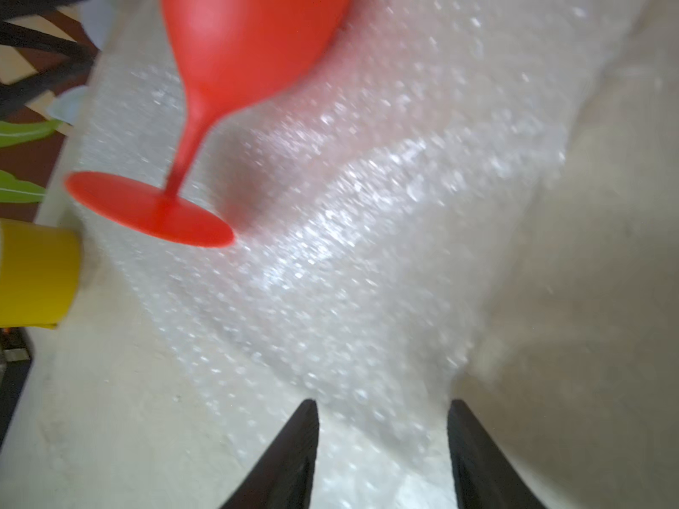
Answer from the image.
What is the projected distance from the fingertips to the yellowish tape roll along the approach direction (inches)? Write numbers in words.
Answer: Six inches
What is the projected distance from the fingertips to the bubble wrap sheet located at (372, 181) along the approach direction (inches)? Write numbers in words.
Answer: Three inches
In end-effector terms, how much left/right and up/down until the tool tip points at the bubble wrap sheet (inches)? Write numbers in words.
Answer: Left by zero inches, up by two inches
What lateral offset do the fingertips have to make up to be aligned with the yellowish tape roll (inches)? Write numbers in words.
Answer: Left by twelve inches
